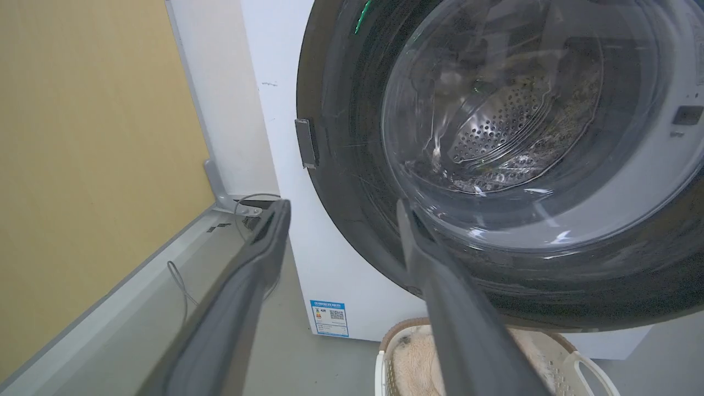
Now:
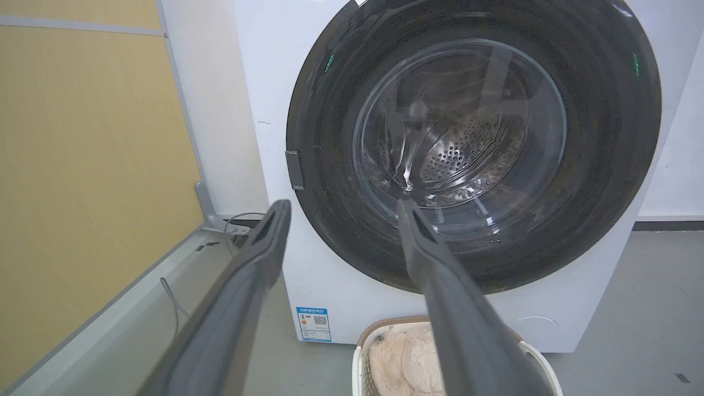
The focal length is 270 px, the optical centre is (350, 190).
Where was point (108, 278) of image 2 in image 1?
[113, 261]
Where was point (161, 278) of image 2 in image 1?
[169, 262]
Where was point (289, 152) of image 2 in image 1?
[299, 120]
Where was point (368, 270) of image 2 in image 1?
[391, 265]
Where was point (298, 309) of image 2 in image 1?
[312, 302]
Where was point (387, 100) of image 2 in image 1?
[421, 56]
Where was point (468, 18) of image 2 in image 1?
out of view
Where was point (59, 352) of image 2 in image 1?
[64, 338]
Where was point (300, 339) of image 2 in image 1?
[315, 332]
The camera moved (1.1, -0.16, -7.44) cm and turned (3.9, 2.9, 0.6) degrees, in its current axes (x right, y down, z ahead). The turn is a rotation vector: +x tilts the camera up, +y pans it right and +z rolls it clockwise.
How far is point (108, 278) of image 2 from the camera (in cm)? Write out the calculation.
Match in image 1: (113, 261)
Lens distortion: too large to triangulate
Estimated depth ≈ 71.7 cm
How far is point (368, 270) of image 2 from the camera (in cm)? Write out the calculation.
Match in image 1: (391, 265)
Lens distortion: small
Corrected for the turn = (391, 265) rotated by (-3.9, -2.9, -0.6) degrees = (379, 284)
Shift in y = 284 - 270 = 14 px
Pixels from centre = 284 - 190 = 94 px
Depth = (focal length × move down - pixels from centre × move ahead) / shift = (270 × (-0.16) - 94 × (-7.44)) / 14 = (-43.2 - (-699.36)) / 14 = 656.16 / 14 = 46.9 cm
